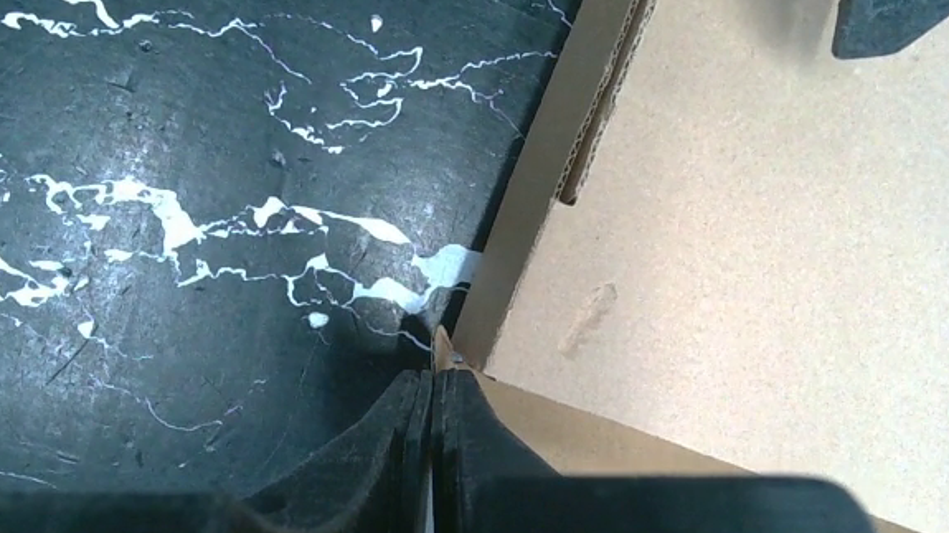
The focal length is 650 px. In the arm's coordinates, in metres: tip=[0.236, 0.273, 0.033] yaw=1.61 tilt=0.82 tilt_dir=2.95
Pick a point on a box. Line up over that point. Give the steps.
Box: at (763, 238)
Spot straight below the gripper: (431, 382)
Offset right in the image: about 0.074 m
Offset up in the image: about 0.033 m
Image right, in the arm's axes = (cos(yaw), sin(yaw)) = (cos(1.61), sin(1.61)) = (-0.039, 0.999)
Image up, in the arm's axes = (-sin(yaw), cos(yaw)) = (-0.999, -0.039)
Move = offset right * image right + offset up * image up = 0.074 * (-0.039, 0.999) + 0.033 * (-0.999, -0.039) = (-0.036, 0.073) m
Goal = tip + move = (0.236, 0.273) + (-0.036, 0.073) = (0.200, 0.346) m
Length of the move = sqrt((-0.036)^2 + 0.073^2) = 0.081 m
Lined up to begin with (within 0.02 m)? 0.081 >= 0.02, so no
